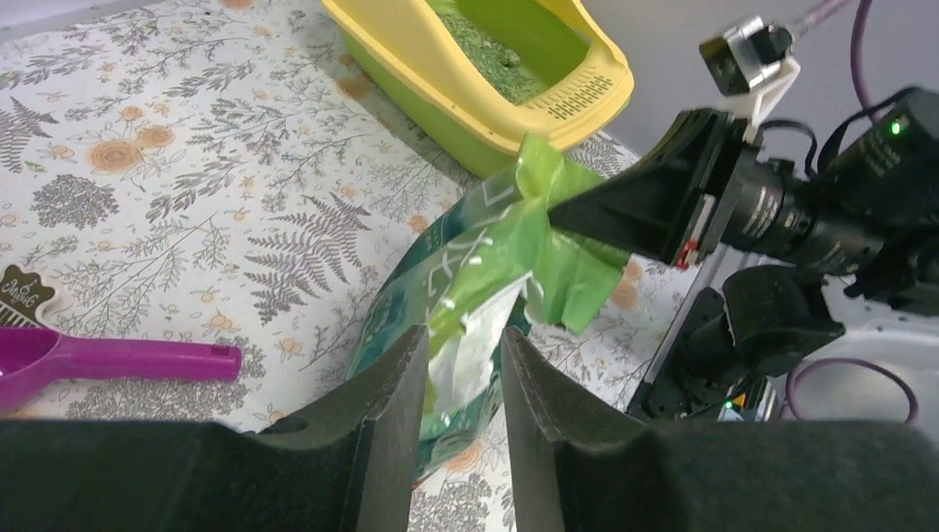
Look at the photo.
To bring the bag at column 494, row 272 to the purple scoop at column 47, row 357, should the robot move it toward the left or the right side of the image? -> Left.
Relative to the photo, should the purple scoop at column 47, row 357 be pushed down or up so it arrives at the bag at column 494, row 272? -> Up.
